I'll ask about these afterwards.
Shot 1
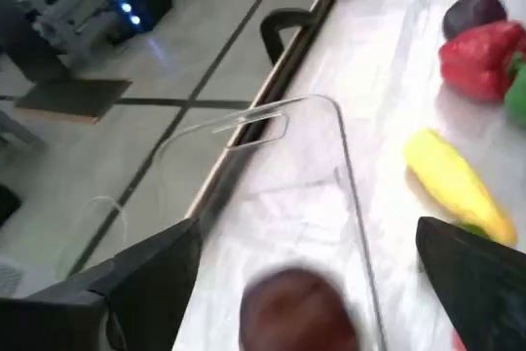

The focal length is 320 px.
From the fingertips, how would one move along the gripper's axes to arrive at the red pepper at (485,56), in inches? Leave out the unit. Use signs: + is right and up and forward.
[7.2, 2.5, 8.7]

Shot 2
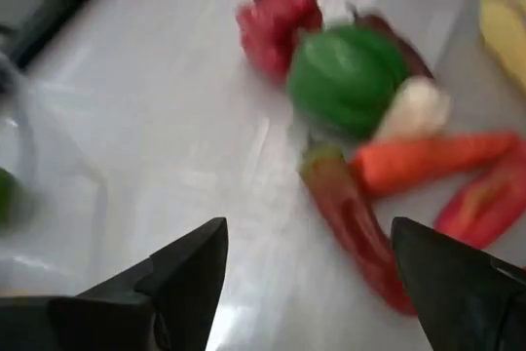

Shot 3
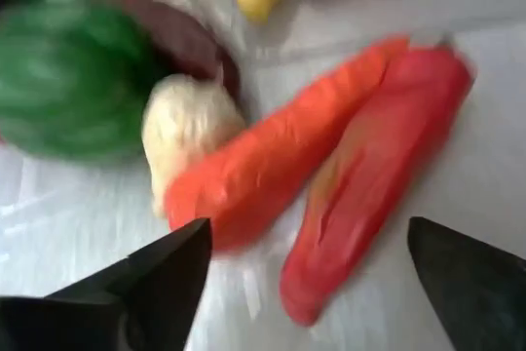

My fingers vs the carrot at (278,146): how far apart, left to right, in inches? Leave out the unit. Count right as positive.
-0.4

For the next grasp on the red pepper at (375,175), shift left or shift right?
right

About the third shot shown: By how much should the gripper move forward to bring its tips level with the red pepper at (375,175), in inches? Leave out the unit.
0.4

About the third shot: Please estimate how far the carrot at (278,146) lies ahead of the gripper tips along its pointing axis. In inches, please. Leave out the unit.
1.1

